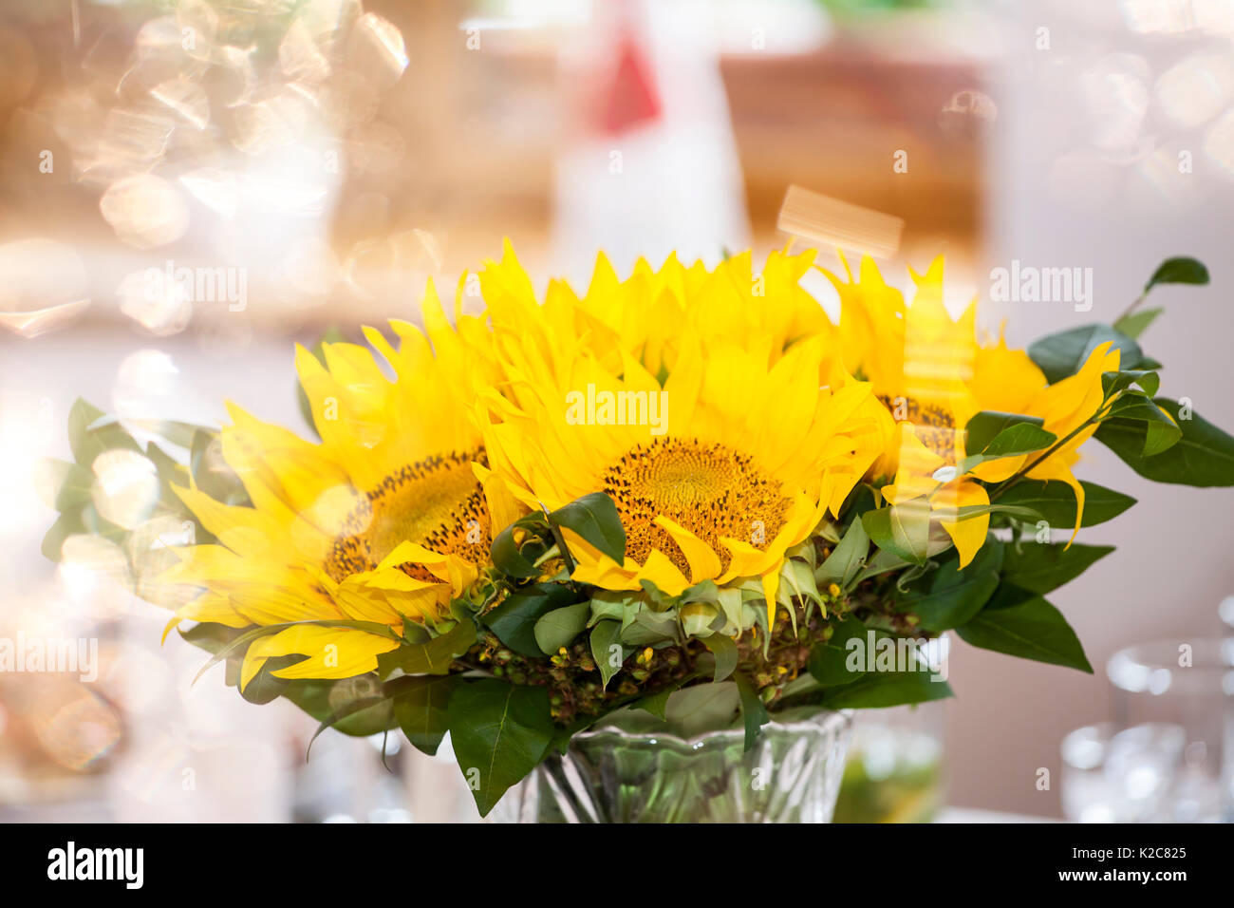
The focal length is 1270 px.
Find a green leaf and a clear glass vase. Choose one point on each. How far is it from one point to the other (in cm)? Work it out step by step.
Green leaf: at (497, 735), depth ~ 43.2 cm
Clear glass vase: at (687, 776), depth ~ 47.3 cm
Offset across the image ~ 7.1 cm
Depth offset = 47.3 - 43.2 = 4.1 cm
Distance = sqrt(offset across the image**2 + depth offset**2) = sqrt(7.1**2 + 4.1**2) = 8.2 cm
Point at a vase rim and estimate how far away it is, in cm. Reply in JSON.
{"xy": [722, 734], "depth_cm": 46.7}
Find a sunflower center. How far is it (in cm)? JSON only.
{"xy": [694, 498], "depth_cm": 43.2}
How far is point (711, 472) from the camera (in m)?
0.442
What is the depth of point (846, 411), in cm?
42.4
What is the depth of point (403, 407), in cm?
47.0
